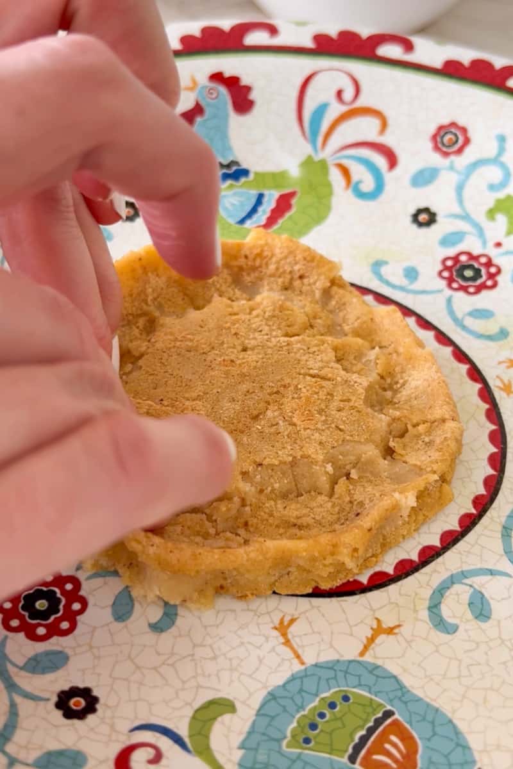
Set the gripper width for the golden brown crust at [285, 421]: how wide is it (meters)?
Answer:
around 0.093 metres
